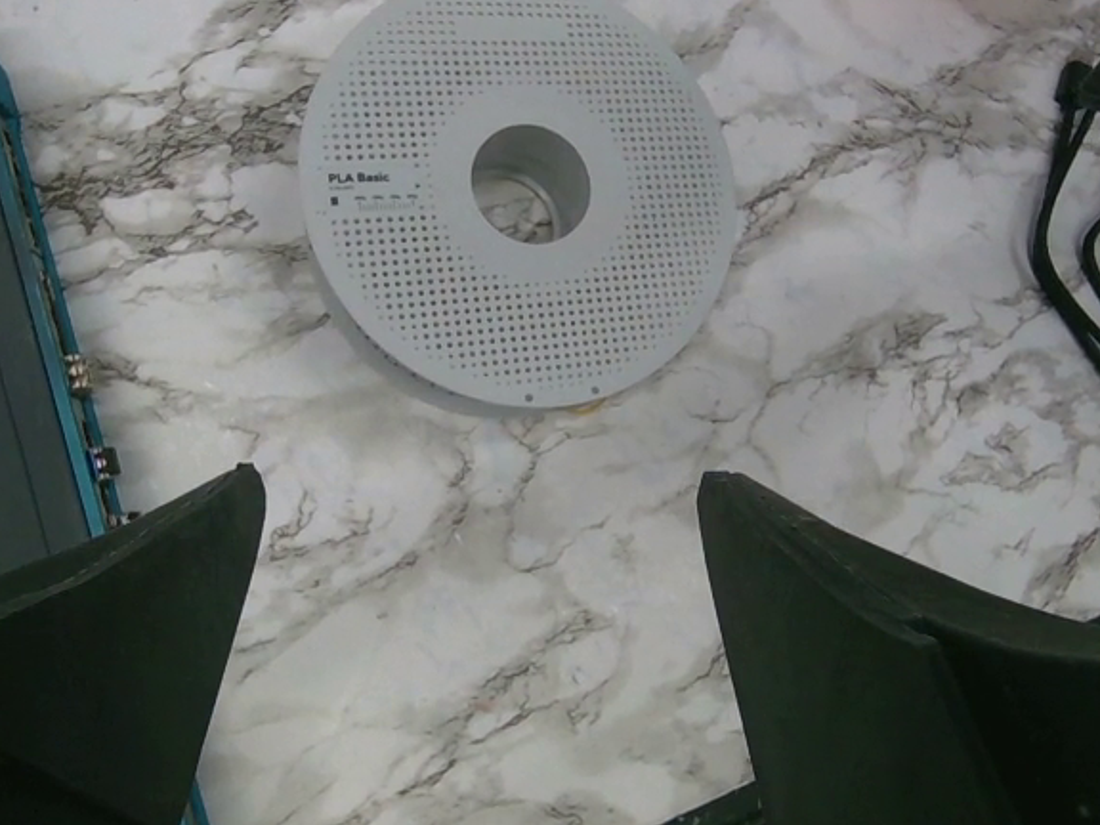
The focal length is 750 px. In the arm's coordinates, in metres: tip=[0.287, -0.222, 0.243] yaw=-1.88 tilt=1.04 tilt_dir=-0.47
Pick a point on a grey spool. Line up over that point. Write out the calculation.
Grey spool: pixel (486, 75)
Going straight down, the gripper lands at: (385, 501)
Gap right in the image: about 0.033 m
Gap up in the image: about 0.186 m
Image right, in the arm's axes = (cos(yaw), sin(yaw)) = (cos(-1.88), sin(-1.88)) = (-0.304, -0.953)
Image up, in the arm's axes = (-sin(yaw), cos(yaw)) = (0.953, -0.304)
Move = gap right * image right + gap up * image up = 0.033 * (-0.304, -0.953) + 0.186 * (0.953, -0.304) = (0.167, -0.088) m
Goal = tip + move = (0.287, -0.222) + (0.167, -0.088) = (0.454, -0.310) m
Distance to move = sqrt(0.167^2 + (-0.088)^2) = 0.189 m
Lined up to begin with (within 0.02 m)? 0.189 >= 0.02, so no
